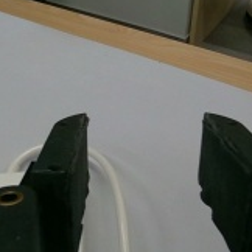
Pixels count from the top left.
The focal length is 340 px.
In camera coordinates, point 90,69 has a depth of 41.9 centimetres.
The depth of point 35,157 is 31.0 centimetres.
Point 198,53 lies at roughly 48.0 centimetres from the camera.
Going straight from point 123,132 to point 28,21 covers 29.1 centimetres.
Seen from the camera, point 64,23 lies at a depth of 55.0 centimetres.
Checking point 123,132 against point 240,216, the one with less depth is point 240,216.
